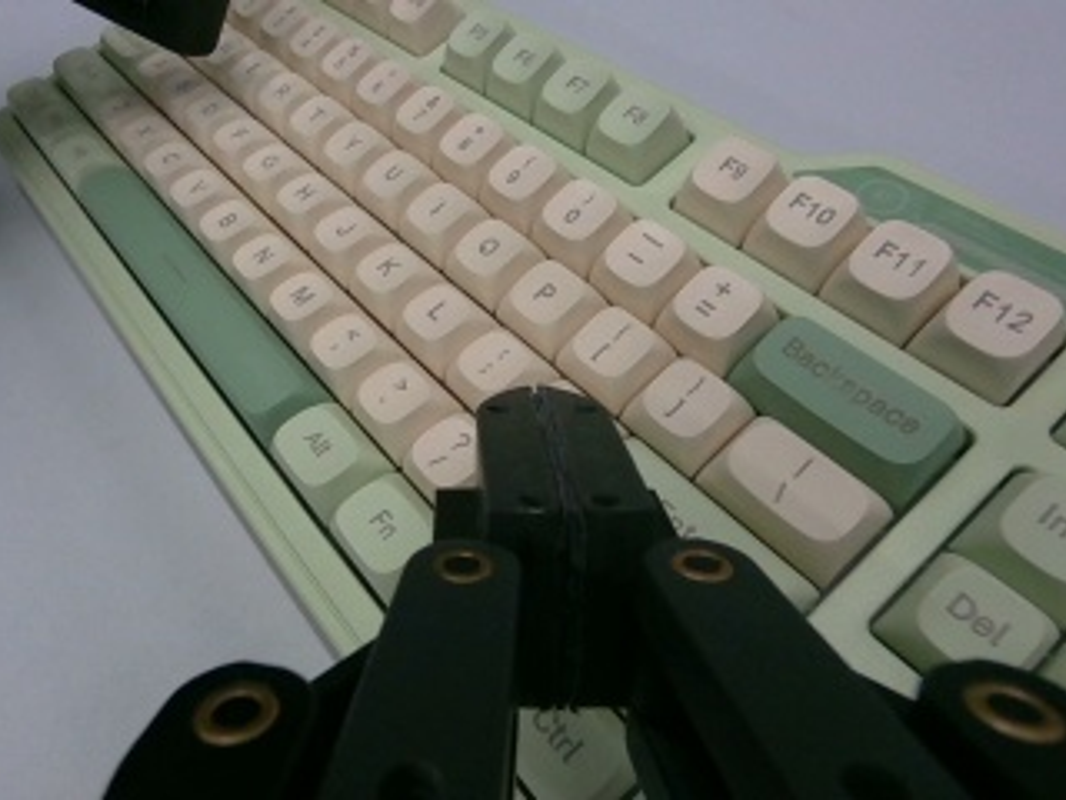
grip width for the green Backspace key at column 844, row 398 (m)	0.018
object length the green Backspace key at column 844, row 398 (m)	0.037
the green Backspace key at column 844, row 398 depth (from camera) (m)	0.123
